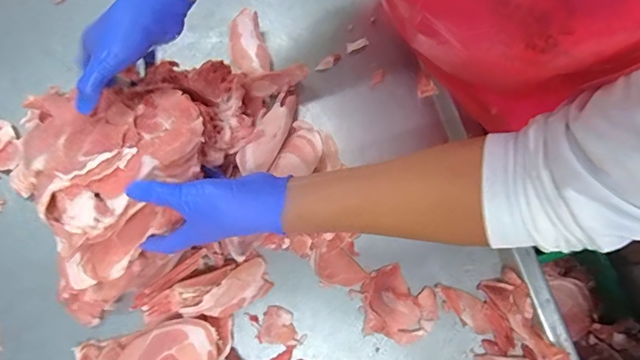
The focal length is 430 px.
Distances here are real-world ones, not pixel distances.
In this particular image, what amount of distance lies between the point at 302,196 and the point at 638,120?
256 millimetres

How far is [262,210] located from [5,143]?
0.42 metres

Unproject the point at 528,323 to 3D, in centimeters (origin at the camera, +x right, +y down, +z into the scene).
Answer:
(25.2, 17.3, 52.4)

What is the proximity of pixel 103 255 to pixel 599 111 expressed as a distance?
48.0 cm

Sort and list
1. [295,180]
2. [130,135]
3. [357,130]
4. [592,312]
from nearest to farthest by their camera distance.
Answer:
[295,180] → [130,135] → [357,130] → [592,312]

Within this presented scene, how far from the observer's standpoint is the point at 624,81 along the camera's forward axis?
234 millimetres

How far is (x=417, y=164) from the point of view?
368 mm

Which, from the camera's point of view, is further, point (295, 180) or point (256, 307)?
point (256, 307)

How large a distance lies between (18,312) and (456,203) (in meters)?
0.55

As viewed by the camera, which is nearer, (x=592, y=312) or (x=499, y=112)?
(x=499, y=112)

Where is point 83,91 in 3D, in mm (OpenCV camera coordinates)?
(-236, -88, 433)

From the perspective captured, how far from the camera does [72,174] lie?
442mm

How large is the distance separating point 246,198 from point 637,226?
297mm

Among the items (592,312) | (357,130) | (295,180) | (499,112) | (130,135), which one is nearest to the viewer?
(295,180)

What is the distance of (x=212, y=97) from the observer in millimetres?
543

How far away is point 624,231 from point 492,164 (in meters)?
0.10

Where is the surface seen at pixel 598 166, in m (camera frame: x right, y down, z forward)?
(0.164, -0.008, 0.257)

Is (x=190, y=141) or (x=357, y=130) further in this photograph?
(x=357, y=130)

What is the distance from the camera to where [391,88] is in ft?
2.02

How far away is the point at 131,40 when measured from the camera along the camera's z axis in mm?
437

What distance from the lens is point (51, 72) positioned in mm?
623

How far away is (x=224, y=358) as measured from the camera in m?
0.53

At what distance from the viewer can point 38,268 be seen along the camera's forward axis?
563 millimetres
